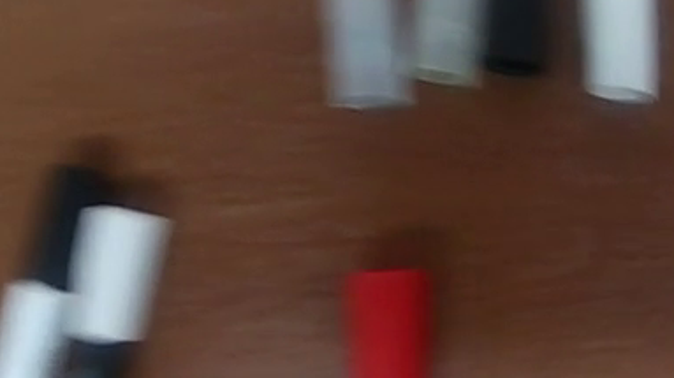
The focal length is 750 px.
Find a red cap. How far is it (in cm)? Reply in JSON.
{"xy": [386, 303], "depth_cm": 16.1}
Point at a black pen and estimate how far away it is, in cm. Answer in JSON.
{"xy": [118, 254], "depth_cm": 17.8}
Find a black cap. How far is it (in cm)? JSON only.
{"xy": [518, 6], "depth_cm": 15.3}
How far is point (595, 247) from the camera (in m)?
0.16
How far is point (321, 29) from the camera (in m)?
0.18
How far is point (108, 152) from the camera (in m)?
0.19
